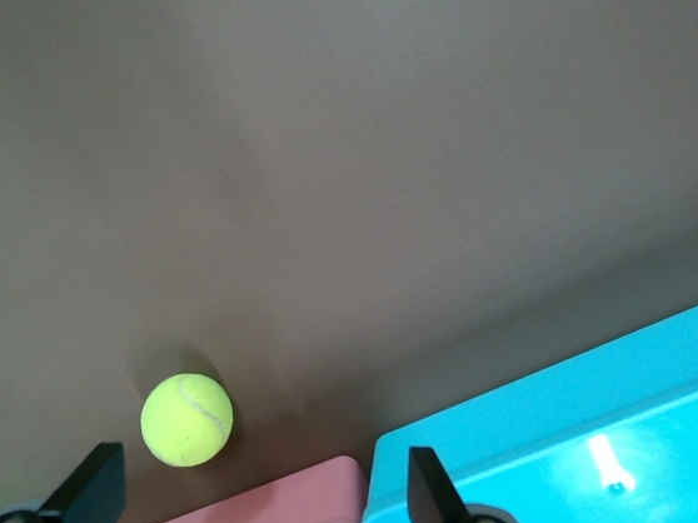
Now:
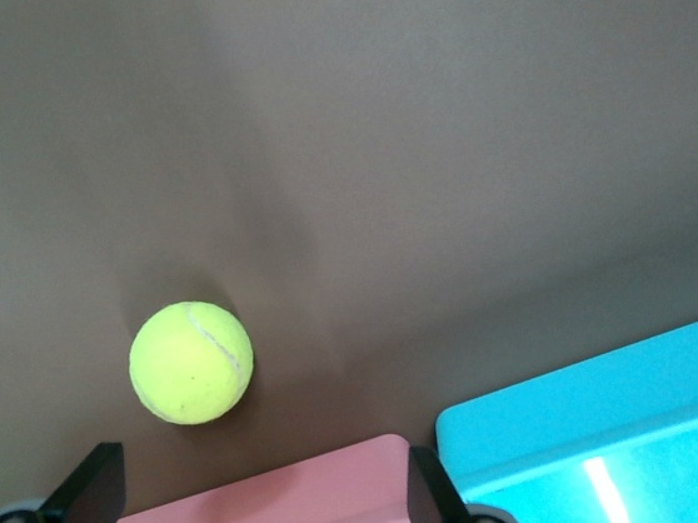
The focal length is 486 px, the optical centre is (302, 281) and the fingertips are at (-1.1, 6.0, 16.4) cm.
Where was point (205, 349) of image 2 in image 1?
[195, 416]
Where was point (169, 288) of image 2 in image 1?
[165, 361]
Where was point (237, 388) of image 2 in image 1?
[221, 438]
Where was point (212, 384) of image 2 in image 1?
[202, 441]
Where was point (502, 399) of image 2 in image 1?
[432, 423]
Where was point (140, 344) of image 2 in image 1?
[147, 414]
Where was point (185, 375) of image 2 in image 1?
[182, 437]
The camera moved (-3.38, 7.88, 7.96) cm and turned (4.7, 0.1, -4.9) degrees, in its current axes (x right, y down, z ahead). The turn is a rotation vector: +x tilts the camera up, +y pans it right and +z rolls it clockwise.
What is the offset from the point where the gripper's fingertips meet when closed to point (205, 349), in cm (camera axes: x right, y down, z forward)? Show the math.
Match in image 1: (195, 416)
Lens distortion: small
With the camera's turn undone = (195, 416) rotated by (-4.7, -0.1, 4.9) degrees = (178, 450)
Disparity in y = 450 − 349 = 101 px
Pixels from centre = 450 − 281 = 169 px
Depth = (focal length × move down − pixels from centre × move ahead) ÷ disparity = (486 × 7.88 − 169 × 7.96) ÷ 101 = (3829.68 − 1345.24) ÷ 101 = 2484.44 ÷ 101 = 24.6 cm
Right of the camera = (x − centre x) × depth ÷ focal length = (205 − 302) × 24.6 ÷ 486 = -4.9 cm
Down from the camera = (y − centre y) × depth ÷ focal length = (349 − 281) × 24.6 ÷ 486 = 3.4 cm
From the fingertips = (right, down, depth) − fingertips = (-4.9, 3.4, 24.6) − (-1.1, 6.0, 16.4) = (-3.8, -2.6, 8.2) cm
Is that point where the fingertips would close? no
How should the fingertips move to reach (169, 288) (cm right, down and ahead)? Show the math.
Match in image 1: (165, 361)
Lens distortion: small
With the camera's turn undone = (165, 361) rotated by (-4.7, -0.1, 4.9) degrees = (154, 390)
Disparity in y = 390 − 288 = 102 px
Pixels from centre = 390 − 281 = 109 px
Depth = (focal length × move down − pixels from centre × move ahead) ÷ disparity = (486 × 7.88 − 109 × 7.96) ÷ 102 = (3829.68 − 867.64) ÷ 102 = 2962.04 ÷ 102 = 29.0 cm
Right of the camera = (x − centre x) × depth ÷ focal length = (169 − 302) × 29.0 ÷ 486 = -7.9 cm
Down from the camera = (y − centre y) × depth ÷ focal length = (288 − 281) × 29.0 ÷ 486 = 0.4 cm
From the fingertips = (right, down, depth) − fingertips = (-7.9, 0.4, 29.0) − (-1.1, 6.0, 16.4) = (-6.8, -5.6, 12.6) cm
Is that point where the fingertips would close? no
